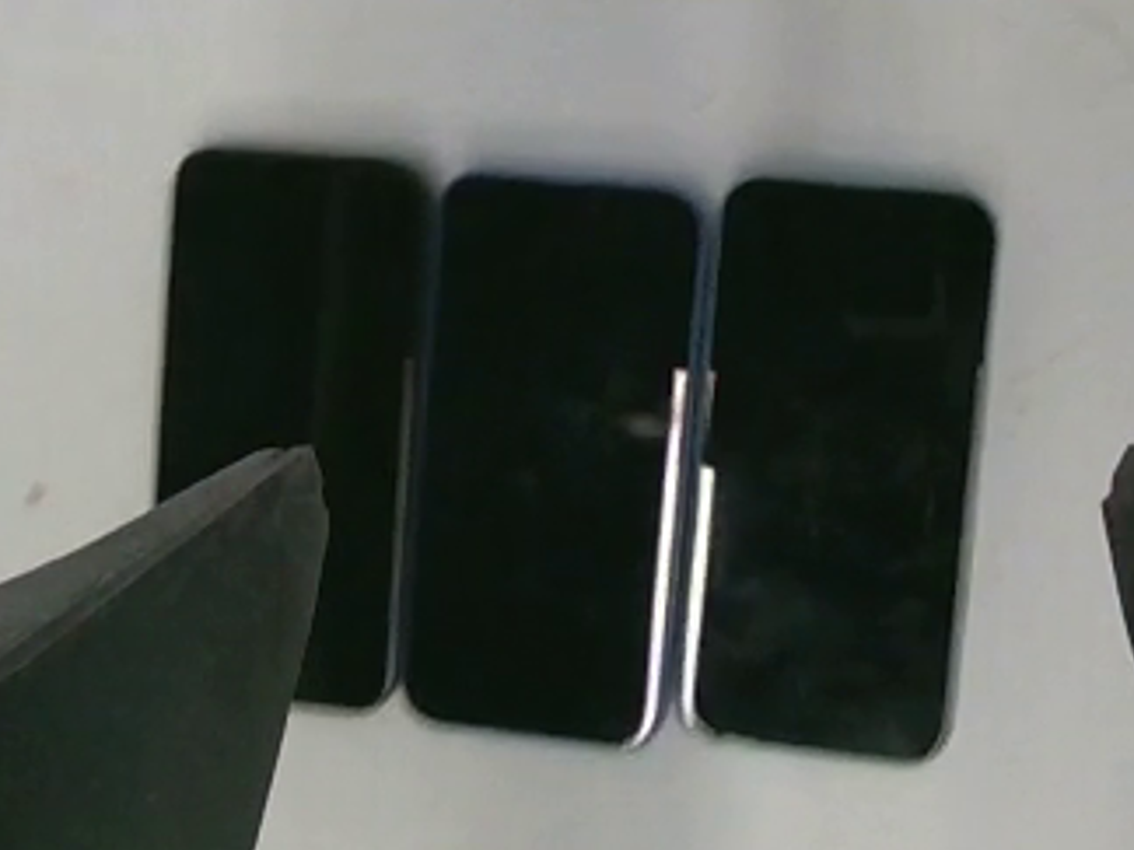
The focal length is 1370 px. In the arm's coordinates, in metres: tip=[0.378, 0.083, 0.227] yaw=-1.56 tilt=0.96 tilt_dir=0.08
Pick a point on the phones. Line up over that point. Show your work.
Phones: pixel (572, 463)
Going straight down, the gripper lands at: (811, 435)
Error right in the image ≈ -0.062 m
Error up in the image ≈ -0.007 m
Image right, in the arm's axes = (cos(yaw), sin(yaw)) = (cos(-1.56), sin(-1.56)) = (0.011, -1.000)
Image up, in the arm's axes = (-sin(yaw), cos(yaw)) = (1.000, 0.011)
Move = error right × image right + error up × image up = -0.062 × (0.011, -1.000) + (-0.007) × (1.000, 0.011) = (-0.008, 0.062) m
New position = tip + move = (0.378, 0.083) + (-0.008, 0.062) = (0.370, 0.145) m
Distance to move = √((-0.008)² + 0.062²) = 0.063 m
Lined up before moving (within 0.02 m)? 0.063 ≥ 0.02, so no
